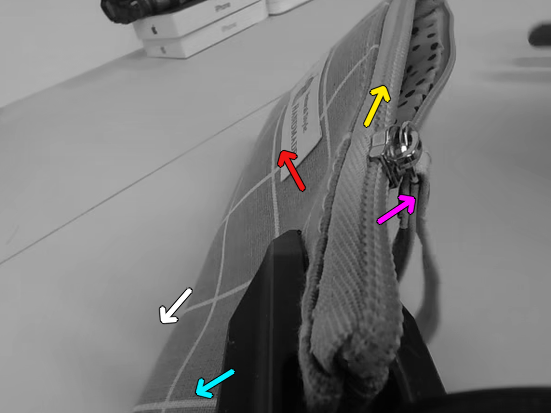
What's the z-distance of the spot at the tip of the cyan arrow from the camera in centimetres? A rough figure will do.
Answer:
10 centimeters
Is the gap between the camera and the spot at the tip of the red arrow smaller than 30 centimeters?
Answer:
Yep
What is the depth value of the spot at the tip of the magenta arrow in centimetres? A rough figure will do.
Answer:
8 centimeters
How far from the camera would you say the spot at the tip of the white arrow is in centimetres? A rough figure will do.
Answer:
15 centimeters
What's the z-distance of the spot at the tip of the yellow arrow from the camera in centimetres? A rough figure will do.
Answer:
9 centimeters
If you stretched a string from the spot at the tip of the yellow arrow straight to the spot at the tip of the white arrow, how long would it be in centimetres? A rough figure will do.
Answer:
12 centimeters
